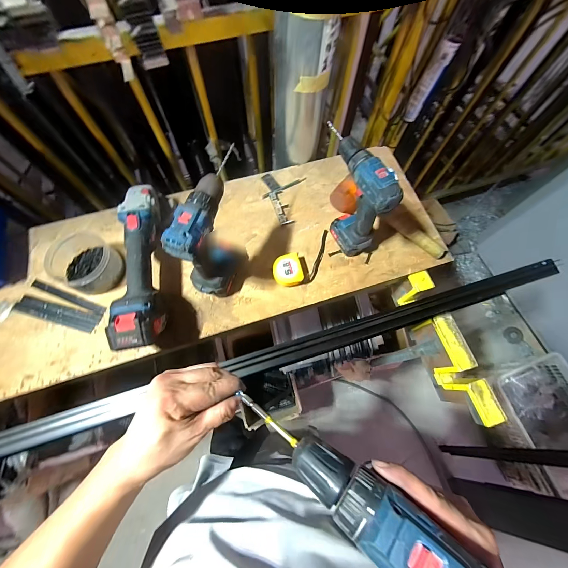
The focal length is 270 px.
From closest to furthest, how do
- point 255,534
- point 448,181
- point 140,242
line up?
1. point 255,534
2. point 140,242
3. point 448,181

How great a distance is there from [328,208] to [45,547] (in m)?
0.69

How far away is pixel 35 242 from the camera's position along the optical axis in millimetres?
619

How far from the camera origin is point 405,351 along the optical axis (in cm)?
76.9

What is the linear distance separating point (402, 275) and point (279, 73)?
49.5 centimetres

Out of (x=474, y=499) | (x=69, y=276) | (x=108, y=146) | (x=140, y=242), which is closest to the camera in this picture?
(x=140, y=242)

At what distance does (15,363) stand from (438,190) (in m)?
2.02

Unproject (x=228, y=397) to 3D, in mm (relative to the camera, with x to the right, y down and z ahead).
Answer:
(-59, 119, 285)

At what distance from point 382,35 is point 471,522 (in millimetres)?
1045

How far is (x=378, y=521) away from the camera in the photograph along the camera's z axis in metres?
0.19

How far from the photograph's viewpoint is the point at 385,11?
0.74 meters

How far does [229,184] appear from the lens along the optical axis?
27.93 inches

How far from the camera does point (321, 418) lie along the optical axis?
1331 millimetres

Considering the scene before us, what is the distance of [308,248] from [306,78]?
0.33m

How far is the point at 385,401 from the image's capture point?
1.37 meters

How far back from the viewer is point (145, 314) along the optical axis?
47.1 cm

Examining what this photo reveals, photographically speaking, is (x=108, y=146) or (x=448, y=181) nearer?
(x=108, y=146)

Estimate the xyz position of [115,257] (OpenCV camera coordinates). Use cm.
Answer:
(-36.5, -5.9, 59.2)

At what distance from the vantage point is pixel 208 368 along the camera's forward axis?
0.30 metres

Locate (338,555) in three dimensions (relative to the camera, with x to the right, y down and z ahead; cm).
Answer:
(5.1, 25.7, 25.7)

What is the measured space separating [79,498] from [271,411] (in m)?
0.96

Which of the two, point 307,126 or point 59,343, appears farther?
point 307,126

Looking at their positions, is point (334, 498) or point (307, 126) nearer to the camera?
point (334, 498)
